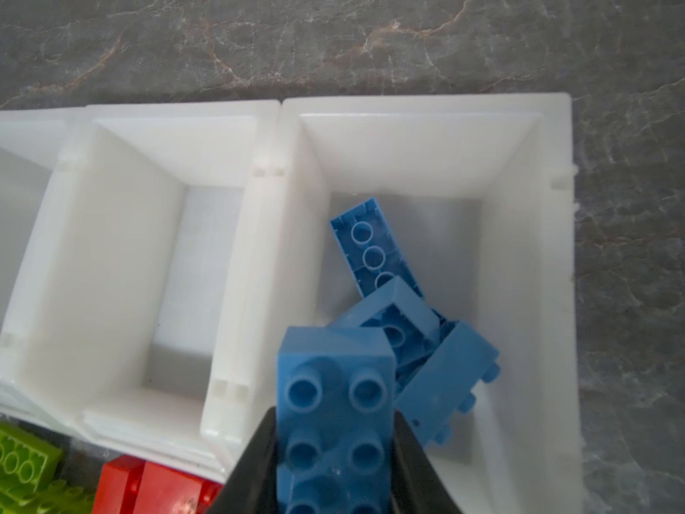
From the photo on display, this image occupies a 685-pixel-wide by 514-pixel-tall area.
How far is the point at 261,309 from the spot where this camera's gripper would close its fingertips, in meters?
0.048

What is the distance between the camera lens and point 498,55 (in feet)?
0.680

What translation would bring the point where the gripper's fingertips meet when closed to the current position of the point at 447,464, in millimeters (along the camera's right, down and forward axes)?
(61, 56, 65)

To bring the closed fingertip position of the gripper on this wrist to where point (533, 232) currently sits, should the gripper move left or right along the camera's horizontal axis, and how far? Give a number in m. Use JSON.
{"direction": "right", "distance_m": 0.076}

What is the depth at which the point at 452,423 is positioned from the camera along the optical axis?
0.164 meters

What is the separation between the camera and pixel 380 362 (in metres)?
0.067

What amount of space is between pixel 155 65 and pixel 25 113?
0.136 meters

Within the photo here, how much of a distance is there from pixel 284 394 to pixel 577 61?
0.859ft

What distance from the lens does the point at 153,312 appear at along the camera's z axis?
20.6 cm

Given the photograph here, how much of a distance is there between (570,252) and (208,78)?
0.290 m

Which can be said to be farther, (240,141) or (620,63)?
(620,63)

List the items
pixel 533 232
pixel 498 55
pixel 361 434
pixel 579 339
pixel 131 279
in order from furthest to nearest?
1. pixel 498 55
2. pixel 131 279
3. pixel 579 339
4. pixel 533 232
5. pixel 361 434

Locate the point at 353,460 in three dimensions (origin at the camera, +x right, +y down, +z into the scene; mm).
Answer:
(2, 44, 67)

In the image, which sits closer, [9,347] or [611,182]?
[9,347]

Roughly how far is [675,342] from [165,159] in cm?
31.2

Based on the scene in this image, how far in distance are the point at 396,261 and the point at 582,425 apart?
12.7cm

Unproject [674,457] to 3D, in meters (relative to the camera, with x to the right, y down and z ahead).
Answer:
(0.164, 0.093, 0.147)

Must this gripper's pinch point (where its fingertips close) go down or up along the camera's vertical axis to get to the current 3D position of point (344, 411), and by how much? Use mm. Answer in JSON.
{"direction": "up", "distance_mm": 17}

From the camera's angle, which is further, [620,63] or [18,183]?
[18,183]

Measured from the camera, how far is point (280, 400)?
0.068m

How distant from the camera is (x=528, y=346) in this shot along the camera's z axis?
0.109 metres

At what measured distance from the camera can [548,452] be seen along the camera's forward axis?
0.092 m

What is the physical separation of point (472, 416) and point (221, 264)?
18.5 centimetres

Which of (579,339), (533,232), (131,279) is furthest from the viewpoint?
(131,279)

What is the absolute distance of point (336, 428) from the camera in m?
0.068

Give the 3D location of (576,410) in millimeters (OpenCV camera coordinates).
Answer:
(73, 45, 92)

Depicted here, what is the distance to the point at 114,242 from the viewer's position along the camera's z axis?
0.172 metres
